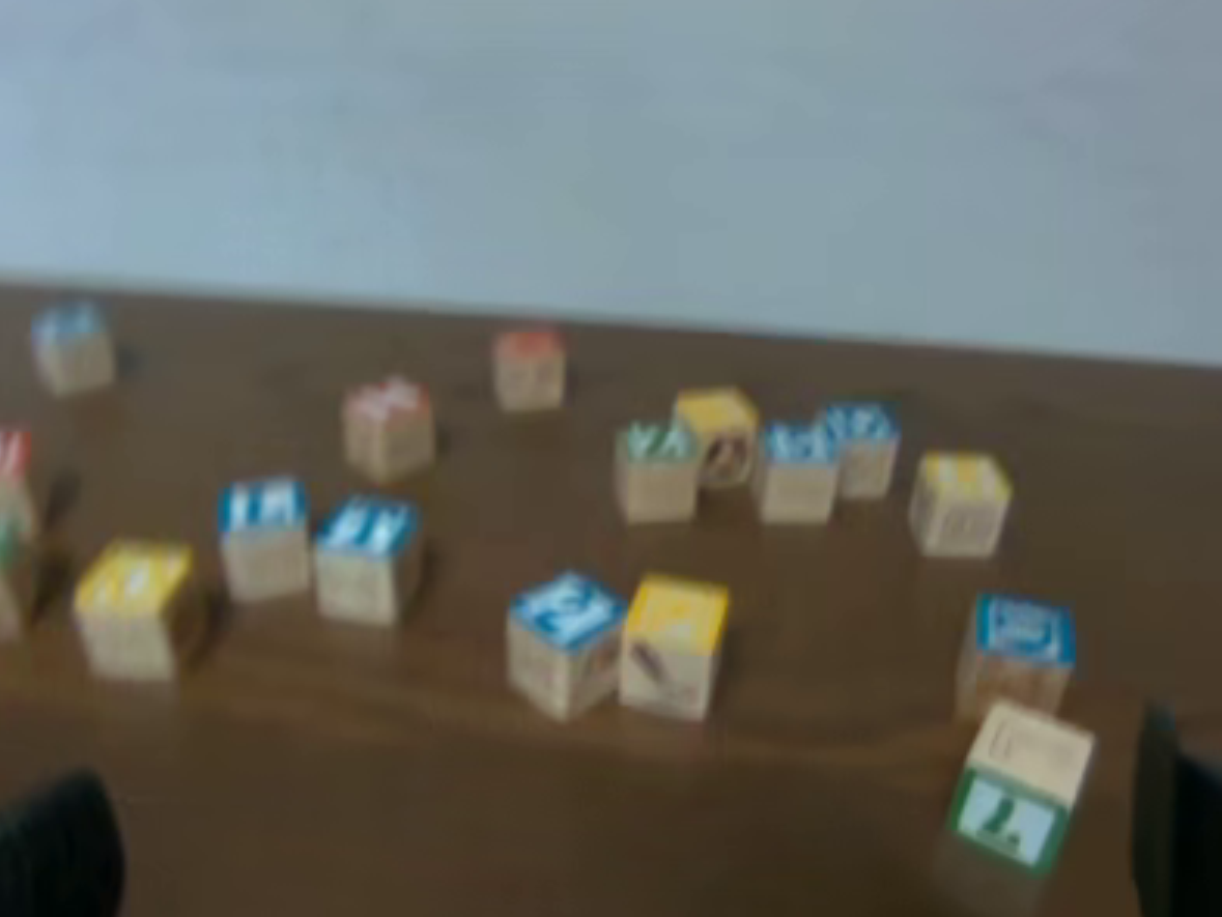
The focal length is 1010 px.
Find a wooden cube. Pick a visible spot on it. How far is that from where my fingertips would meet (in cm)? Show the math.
Where the fingertips would meet: at (616, 860), depth ≈ 9.5 cm
Wooden cube: at (561, 632), depth ≈ 32.5 cm
Ahead = object depth - fingertip depth = 32.5 - 9.5 = 23.0 cm
Right of the fingertips ≈ -1.8 cm
Down from the fingertips ≈ 1.1 cm
Distance = sqrt(ahead^2 + right^2 + down^2) = sqrt(23.0^2 + (-1.8)^2 + 1.1^2) = 23.1 cm
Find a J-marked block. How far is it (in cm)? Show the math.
Pixel: (1018, 660)
Edge pixels: (962, 656), (1074, 664)
Apparent size = sqrt((1074 - 962)^2 + (664 - 656)^2) = 112 px
True size ≈ 3.4 cm
Distance = focal length * true size / apparent size = 1010 * 3.4 / 112 = 30.7 cm
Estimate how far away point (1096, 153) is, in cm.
54.0
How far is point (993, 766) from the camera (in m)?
0.284
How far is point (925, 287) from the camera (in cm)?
58.5
